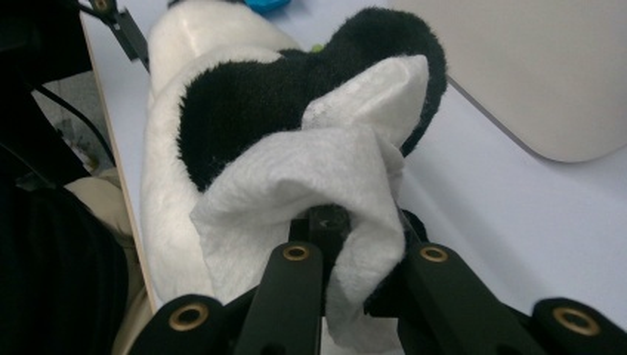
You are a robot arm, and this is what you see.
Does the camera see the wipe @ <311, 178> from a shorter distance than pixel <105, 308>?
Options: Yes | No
Yes
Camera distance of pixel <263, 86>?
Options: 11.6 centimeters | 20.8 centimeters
11.6 centimeters
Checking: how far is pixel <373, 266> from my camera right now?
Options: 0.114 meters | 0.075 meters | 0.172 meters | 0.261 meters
0.075 meters
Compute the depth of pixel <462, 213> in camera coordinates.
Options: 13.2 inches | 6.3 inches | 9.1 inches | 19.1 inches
9.1 inches
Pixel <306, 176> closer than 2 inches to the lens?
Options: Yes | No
No
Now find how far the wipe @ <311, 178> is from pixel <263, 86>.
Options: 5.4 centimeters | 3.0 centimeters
5.4 centimeters
